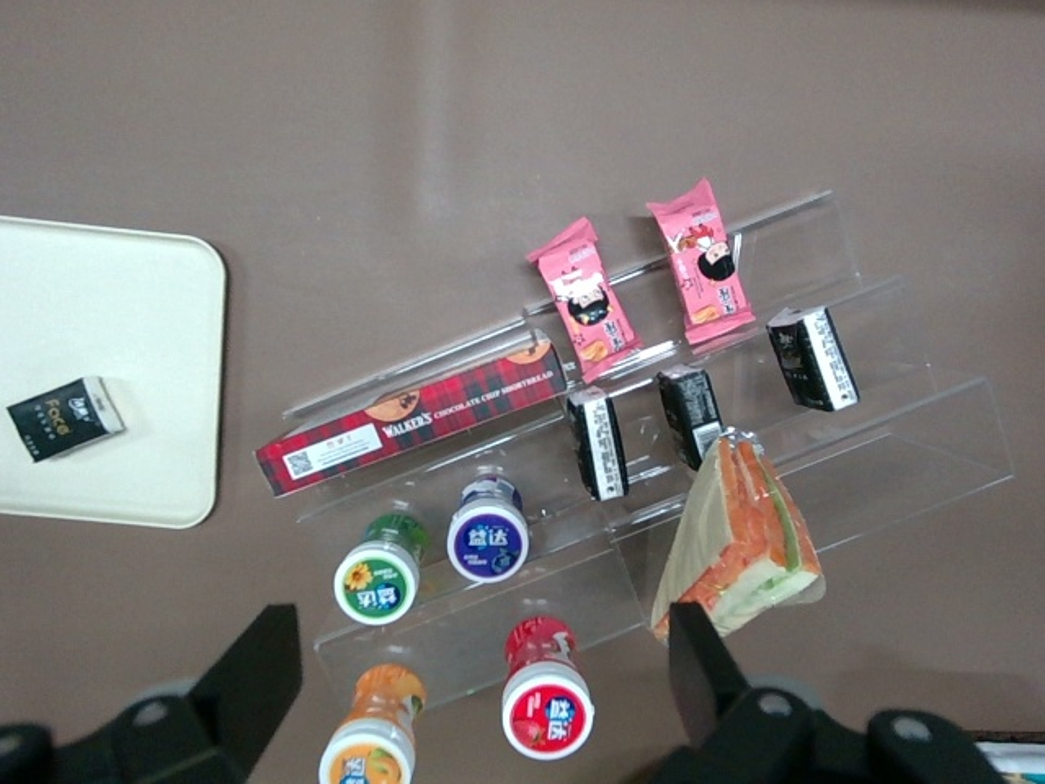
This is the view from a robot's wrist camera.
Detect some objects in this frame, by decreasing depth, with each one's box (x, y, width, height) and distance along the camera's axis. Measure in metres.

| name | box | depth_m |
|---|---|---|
| clear plastic display rack | [284, 193, 728, 514] | 0.599 |
| white tray | [0, 217, 225, 311] | 0.558 |
| small black box | [7, 376, 117, 86] | 0.538 |
| pink snack packet | [647, 180, 107, 165] | 0.512 |
| pink snack packet | [527, 217, 115, 165] | 0.504 |
| red plaid cookie box | [255, 338, 312, 159] | 0.469 |
| small black box | [567, 387, 62, 113] | 0.441 |
| small black box | [767, 307, 92, 105] | 0.441 |
| small black box | [656, 364, 67, 106] | 0.440 |
| orange bottle | [318, 665, 108, 119] | 0.371 |
| wrapped sandwich | [651, 431, 174, 208] | 0.351 |

